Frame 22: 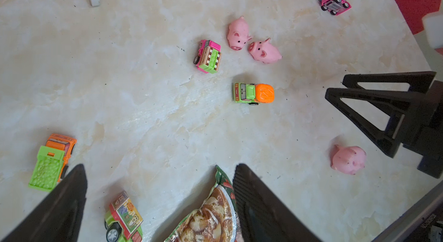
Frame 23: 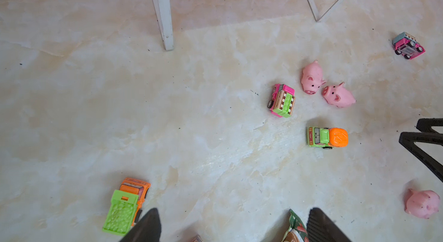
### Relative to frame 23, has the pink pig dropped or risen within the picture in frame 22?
risen

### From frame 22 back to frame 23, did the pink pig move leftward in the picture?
no

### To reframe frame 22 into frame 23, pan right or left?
left

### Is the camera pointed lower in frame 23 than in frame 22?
no

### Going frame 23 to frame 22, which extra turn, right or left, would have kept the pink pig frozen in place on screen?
left

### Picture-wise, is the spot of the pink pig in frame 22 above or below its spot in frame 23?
above

